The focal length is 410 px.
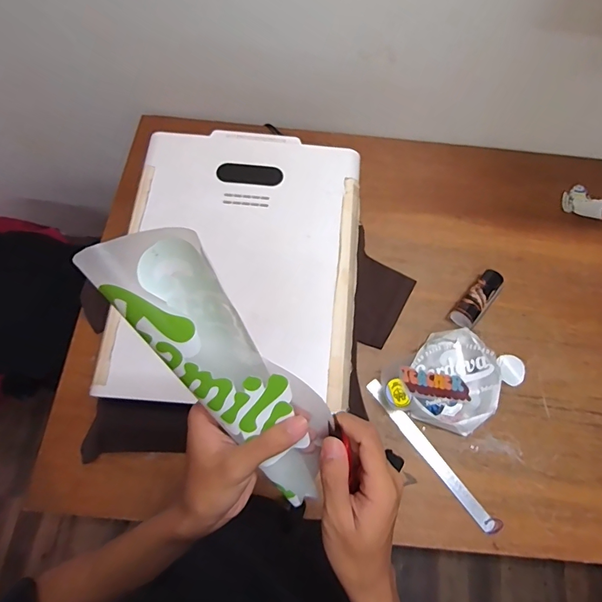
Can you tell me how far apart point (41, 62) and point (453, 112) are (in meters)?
1.32

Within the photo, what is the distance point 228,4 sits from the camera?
84.8cm

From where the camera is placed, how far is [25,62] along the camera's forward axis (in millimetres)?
1373

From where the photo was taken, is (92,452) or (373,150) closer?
(92,452)

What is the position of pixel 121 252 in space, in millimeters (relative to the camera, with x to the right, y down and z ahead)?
(-122, -33, 287)

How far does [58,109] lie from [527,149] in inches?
62.66

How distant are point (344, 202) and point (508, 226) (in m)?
0.44

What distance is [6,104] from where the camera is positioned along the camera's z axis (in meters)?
1.46

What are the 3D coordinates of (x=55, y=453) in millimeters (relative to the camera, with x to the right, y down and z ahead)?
(-437, 273, 749)

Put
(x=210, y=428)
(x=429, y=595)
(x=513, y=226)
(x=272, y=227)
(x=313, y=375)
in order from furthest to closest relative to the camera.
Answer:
(x=429, y=595) > (x=513, y=226) > (x=272, y=227) > (x=313, y=375) > (x=210, y=428)

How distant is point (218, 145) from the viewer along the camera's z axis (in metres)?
0.80

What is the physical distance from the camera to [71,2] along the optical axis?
1.27 m

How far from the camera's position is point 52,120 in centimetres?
158.7

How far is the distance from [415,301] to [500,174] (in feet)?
1.35

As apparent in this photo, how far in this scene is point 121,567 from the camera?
0.34 metres

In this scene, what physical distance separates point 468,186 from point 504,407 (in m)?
0.52

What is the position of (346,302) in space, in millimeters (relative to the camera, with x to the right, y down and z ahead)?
(79, 3, 698)

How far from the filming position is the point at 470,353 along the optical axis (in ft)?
2.65

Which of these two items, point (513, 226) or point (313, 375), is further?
point (513, 226)

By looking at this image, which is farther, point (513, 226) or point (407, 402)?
point (513, 226)

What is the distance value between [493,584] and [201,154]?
1.59 m

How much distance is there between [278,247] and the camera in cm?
72.6

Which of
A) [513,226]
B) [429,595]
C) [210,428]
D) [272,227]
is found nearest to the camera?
[210,428]
